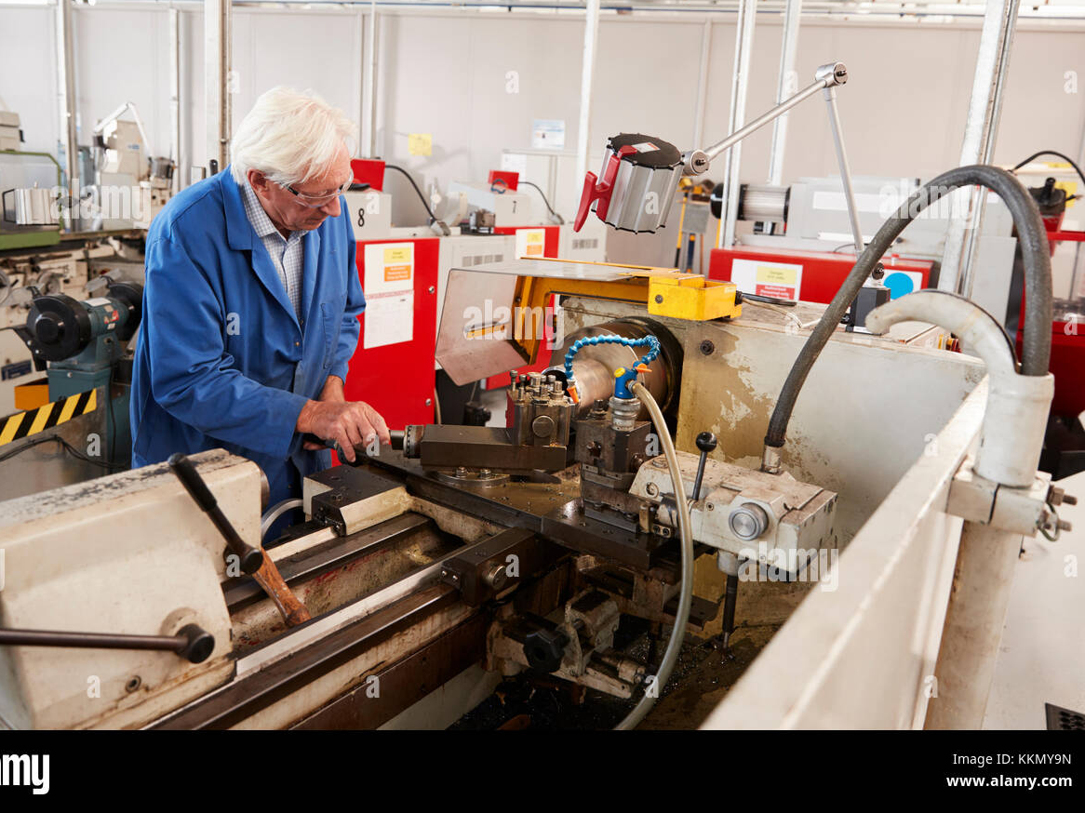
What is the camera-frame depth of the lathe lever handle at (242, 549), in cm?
82.6
